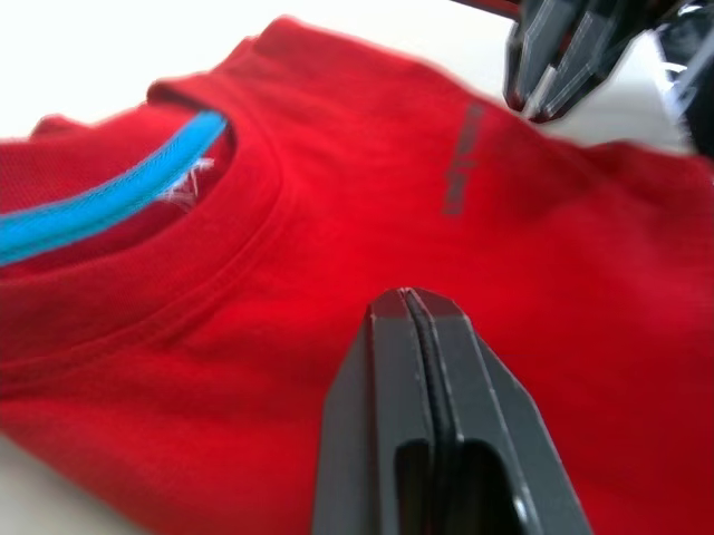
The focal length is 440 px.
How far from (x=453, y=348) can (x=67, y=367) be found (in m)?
0.086

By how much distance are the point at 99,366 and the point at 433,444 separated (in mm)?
81

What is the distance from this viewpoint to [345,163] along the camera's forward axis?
0.165m

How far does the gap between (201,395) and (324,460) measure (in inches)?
2.01

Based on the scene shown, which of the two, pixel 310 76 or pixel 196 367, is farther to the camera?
pixel 310 76

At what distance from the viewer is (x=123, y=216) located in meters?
0.122

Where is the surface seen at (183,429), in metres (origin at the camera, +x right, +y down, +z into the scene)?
(-0.038, 0.035, 0.094)

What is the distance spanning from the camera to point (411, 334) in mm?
69

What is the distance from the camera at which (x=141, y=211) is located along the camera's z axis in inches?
4.94

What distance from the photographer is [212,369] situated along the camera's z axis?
10.2 centimetres

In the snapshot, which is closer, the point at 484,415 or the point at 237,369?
the point at 484,415

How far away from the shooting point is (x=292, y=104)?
7.50 inches

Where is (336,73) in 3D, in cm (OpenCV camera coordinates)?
(-1.0, -9.3, 21.0)

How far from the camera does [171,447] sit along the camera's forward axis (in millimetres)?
91

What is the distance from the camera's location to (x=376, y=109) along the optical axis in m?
0.194

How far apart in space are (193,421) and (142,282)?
0.037m

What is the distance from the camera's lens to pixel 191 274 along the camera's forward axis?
11.3 centimetres

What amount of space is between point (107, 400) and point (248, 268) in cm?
4.5

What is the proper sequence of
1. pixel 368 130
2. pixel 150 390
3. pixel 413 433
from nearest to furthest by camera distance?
pixel 413 433
pixel 150 390
pixel 368 130

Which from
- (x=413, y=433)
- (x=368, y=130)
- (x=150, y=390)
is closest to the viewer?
(x=413, y=433)

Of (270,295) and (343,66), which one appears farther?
(343,66)

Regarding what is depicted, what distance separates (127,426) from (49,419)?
16 mm

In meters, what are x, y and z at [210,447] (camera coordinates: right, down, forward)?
(-0.031, 0.038, 0.092)
